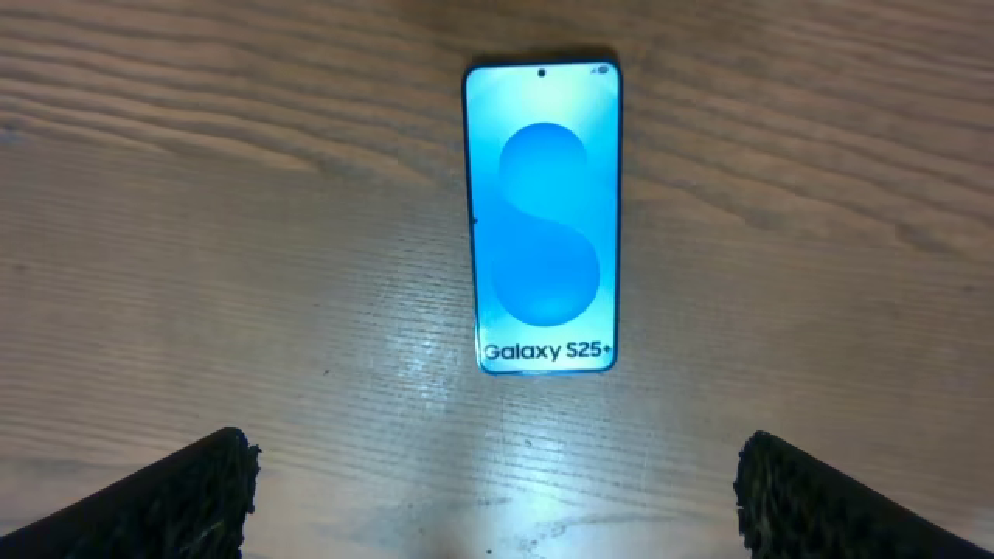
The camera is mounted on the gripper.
Does a 5.3 centimeters opening suffice to grasp the phone across its width? Answer yes or no.
=> No.
How much distance separates the camera from the phone, in cm?
=> 23.9 centimeters.
